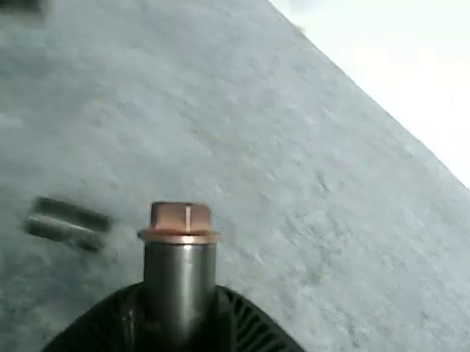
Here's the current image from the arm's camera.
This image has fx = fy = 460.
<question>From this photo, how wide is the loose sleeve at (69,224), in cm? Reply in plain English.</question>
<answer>The loose sleeve at (69,224) is approximately 1.7 centimeters in width.</answer>
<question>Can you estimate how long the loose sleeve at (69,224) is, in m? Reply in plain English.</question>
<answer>At full length, the loose sleeve at (69,224) measures close to 0.033 meters.</answer>
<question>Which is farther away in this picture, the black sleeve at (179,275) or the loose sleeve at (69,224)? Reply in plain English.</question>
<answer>Of the black sleeve at (179,275) and the loose sleeve at (69,224), the more distant from the viewpoint is the loose sleeve.</answer>
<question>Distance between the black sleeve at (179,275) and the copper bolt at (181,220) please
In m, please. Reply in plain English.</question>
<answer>The direct distance between the black sleeve at (179,275) and the copper bolt at (181,220) works out to 0.014 meters.</answer>
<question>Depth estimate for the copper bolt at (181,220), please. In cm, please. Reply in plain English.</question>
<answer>Looking through the camera, the copper bolt at (181,220) is about 11.8 centimeters away.</answer>
